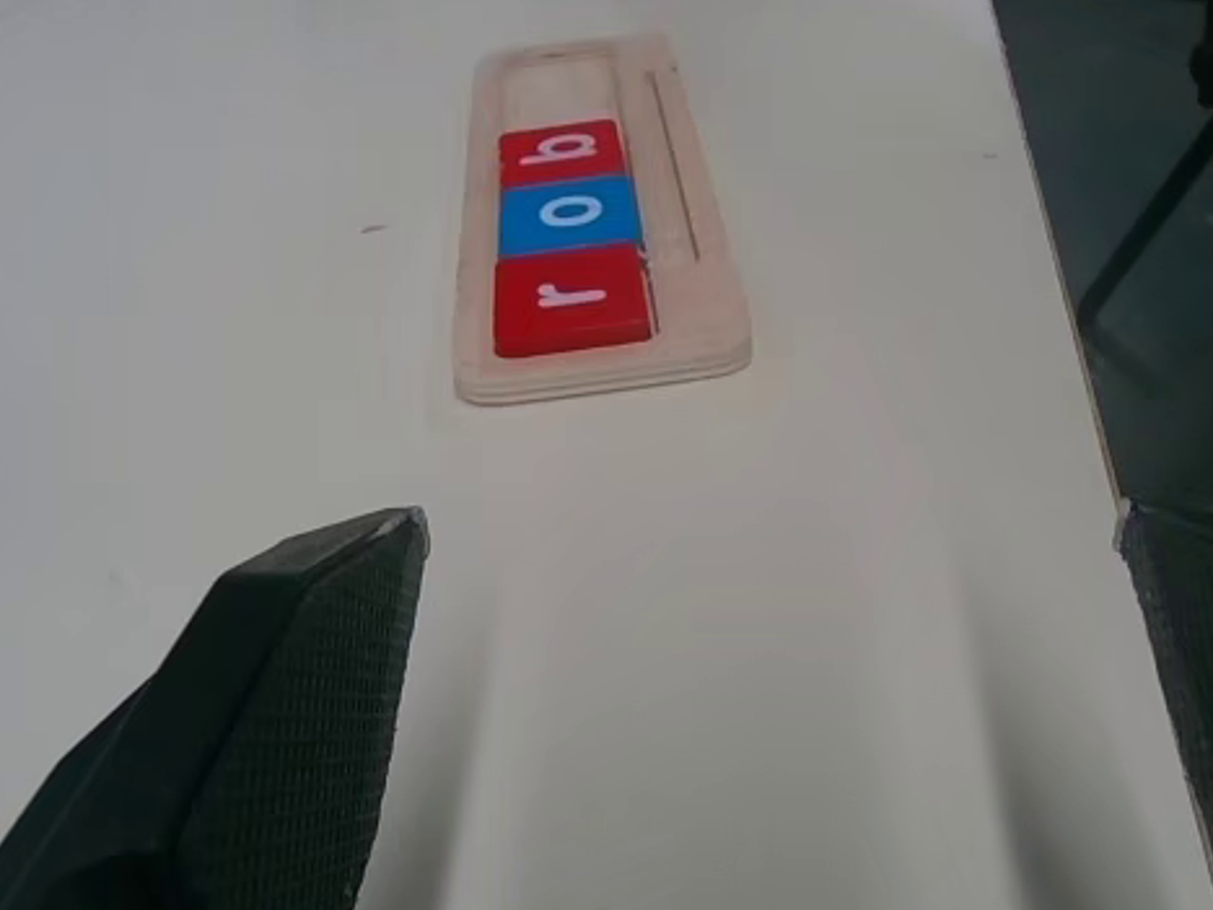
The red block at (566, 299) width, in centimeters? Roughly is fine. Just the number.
3

